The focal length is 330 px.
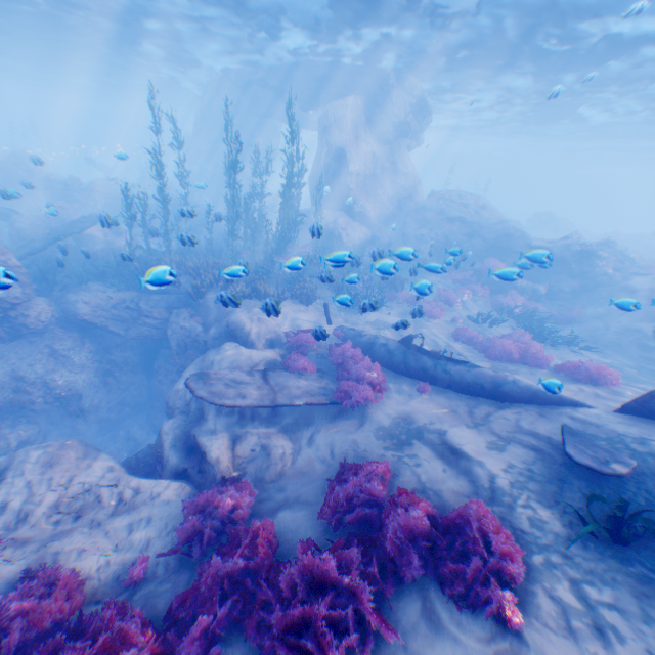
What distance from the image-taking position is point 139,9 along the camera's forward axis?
18.2m

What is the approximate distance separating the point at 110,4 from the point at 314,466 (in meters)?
26.2

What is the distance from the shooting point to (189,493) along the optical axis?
267 inches

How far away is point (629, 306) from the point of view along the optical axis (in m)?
7.18

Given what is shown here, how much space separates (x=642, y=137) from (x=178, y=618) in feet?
168

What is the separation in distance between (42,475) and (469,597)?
7.98m

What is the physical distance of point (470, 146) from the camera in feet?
183

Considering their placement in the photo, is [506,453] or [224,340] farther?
[224,340]

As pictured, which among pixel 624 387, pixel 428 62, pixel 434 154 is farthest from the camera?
pixel 434 154

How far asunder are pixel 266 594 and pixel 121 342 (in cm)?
1291

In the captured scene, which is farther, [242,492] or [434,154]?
[434,154]

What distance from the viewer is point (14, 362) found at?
38.1 feet

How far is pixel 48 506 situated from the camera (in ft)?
20.5

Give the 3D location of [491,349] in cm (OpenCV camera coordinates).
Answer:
(582, 78, 1161)

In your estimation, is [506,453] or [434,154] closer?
[506,453]

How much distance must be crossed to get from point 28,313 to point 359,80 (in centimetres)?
2422

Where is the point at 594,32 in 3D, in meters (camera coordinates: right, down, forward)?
(12.03, -13.33, 14.78)

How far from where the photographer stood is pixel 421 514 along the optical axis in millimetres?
4422

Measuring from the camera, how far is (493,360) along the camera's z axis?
11.6 m

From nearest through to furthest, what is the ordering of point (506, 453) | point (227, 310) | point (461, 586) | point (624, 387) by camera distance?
point (461, 586) → point (506, 453) → point (624, 387) → point (227, 310)

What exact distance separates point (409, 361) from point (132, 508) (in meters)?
7.82

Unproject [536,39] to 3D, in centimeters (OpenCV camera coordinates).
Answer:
(1026, -1413, 1606)

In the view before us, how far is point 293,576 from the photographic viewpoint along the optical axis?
412 centimetres
